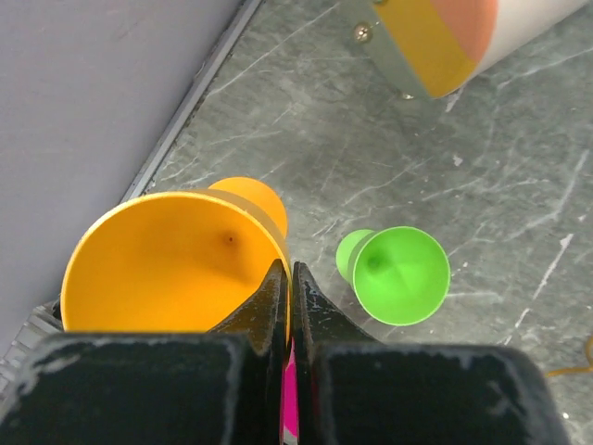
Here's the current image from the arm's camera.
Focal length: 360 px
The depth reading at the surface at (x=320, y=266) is 18.5 in.
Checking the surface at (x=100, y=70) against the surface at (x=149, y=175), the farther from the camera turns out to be the surface at (x=149, y=175).
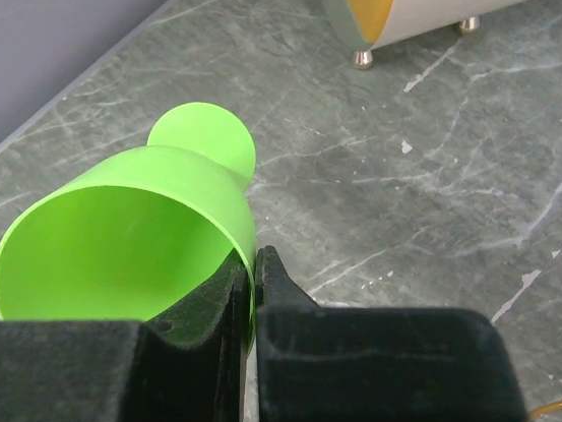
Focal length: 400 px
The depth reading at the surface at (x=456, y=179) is 16.6 in.
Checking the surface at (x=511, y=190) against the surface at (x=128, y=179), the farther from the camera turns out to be the surface at (x=511, y=190).
